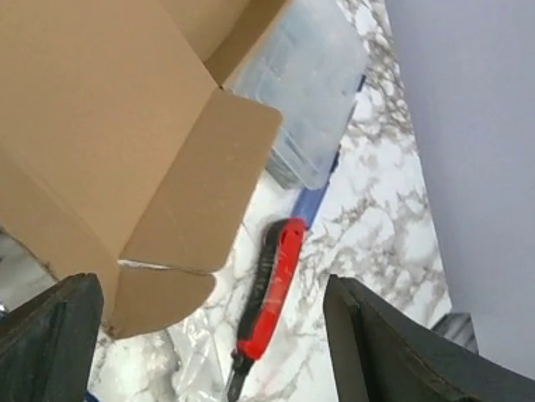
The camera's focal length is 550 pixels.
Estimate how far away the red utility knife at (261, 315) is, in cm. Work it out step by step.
Physical size ≈ 17.3 cm
Opposite edges: (238, 397), (289, 218)
Size in the image = √((289 - 238)² + (397 - 218)²) = 186 px
Distance = focal length × physical size / size in the image = 550 × 17.3 / 186 = 51.2 cm
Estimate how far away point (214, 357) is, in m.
0.476
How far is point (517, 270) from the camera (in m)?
0.790
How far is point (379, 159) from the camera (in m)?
0.721
